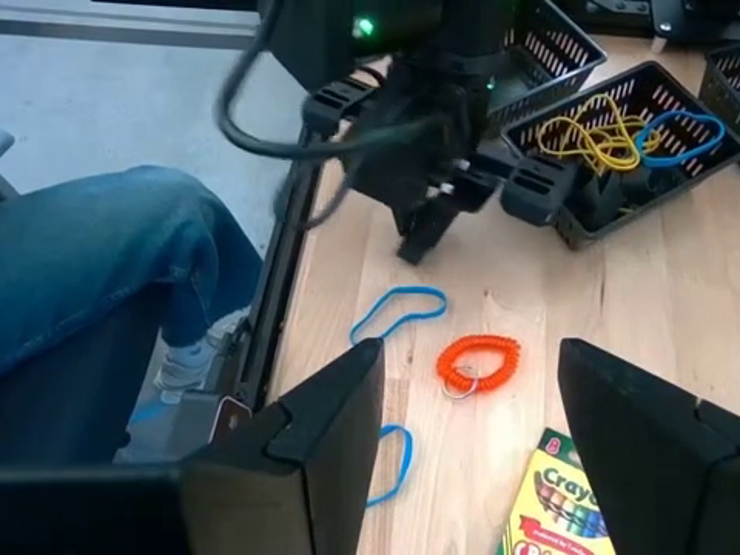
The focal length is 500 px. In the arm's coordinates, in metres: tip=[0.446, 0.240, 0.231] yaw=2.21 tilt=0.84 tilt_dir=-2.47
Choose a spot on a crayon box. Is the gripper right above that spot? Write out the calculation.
Crayon box: pixel (554, 526)
Going straight down, the gripper lands at: (461, 476)
Gap right in the image ≈ 0.055 m
Gap up in the image ≈ -0.030 m
Image right, in the arm's axes = (cos(yaw), sin(yaw)) = (cos(2.21), sin(2.21)) = (-0.597, 0.803)
Image up, in the arm's axes = (-sin(yaw), cos(yaw)) = (-0.803, -0.597)
Move = gap right × image right + gap up × image up = 0.055 × (-0.597, 0.803) + (-0.030) × (-0.803, -0.597) = (-0.009, 0.062) m
Target = tip + move = (0.446, 0.240) + (-0.009, 0.062) = (0.437, 0.302) m
Length of the move = √((-0.009)² + 0.062²) = 0.063 m
Lined up (within 0.02 m)? 0.063 ≥ 0.02, so no
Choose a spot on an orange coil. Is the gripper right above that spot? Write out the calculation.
Orange coil: pixel (472, 344)
Going straight down, the gripper lands at: (461, 476)
Gap right in the image ≈ 0.010 m
Gap up in the image ≈ 0.087 m
Image right, in the arm's axes = (cos(yaw), sin(yaw)) = (cos(2.21), sin(2.21)) = (-0.597, 0.803)
Image up, in the arm's axes = (-sin(yaw), cos(yaw)) = (-0.803, -0.597)
Move = gap right × image right + gap up × image up = 0.010 × (-0.597, 0.803) + 0.087 × (-0.803, -0.597) = (-0.076, -0.044) m
Target = tip + move = (0.446, 0.240) + (-0.076, -0.044) = (0.370, 0.196) m
Length of the move = √((-0.076)² + (-0.044)²) = 0.088 m
Lined up (within 0.02 m)? 0.088 ≥ 0.02, so no
